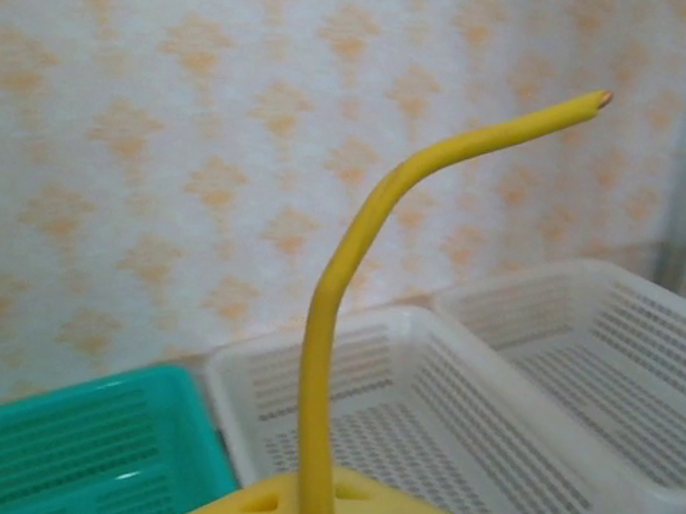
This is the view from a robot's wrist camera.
how far away is the surface at (45, 99) from the camera in this shot
A) 0.216 m
B) 0.105 m
C) 0.919 m
D) 0.446 m
Answer: D
Depth comparison between the surface at (577, 88) and the surface at (343, 164): which is farther?
A) the surface at (343, 164)
B) the surface at (577, 88)
Answer: B
Is it the surface at (230, 150) or the surface at (425, 289) that's farther from the camera?
A) the surface at (425, 289)
B) the surface at (230, 150)
Answer: A
Tell me the distance from the viewpoint to the surface at (373, 115).
A) 0.576 m
B) 1.191 m
Answer: A
Give me the range from the camera to the surface at (307, 95).
A) 1.128 m
B) 0.780 m
C) 0.539 m
Answer: C
